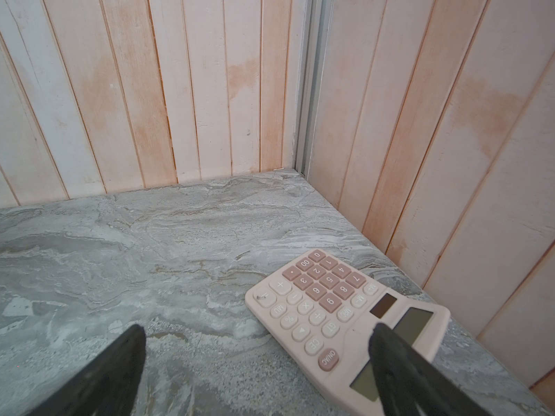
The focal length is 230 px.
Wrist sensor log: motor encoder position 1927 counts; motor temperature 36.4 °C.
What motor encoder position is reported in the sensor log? 1927 counts
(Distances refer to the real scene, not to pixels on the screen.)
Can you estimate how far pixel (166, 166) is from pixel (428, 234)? 17.3 inches
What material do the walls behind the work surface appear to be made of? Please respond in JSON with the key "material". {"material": "wood"}
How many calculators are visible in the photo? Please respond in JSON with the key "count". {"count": 1}
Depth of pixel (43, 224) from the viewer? 13.5 inches
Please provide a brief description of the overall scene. A pale pink device with rows of buttons and a display lies on a grey, marble-patterned surface. Pale, pinkish panelled walls meet at a corner behind it. Two dark gripper fingers are visible at the bottom edge of the view.
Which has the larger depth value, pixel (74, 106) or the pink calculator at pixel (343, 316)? Pixel (74, 106)
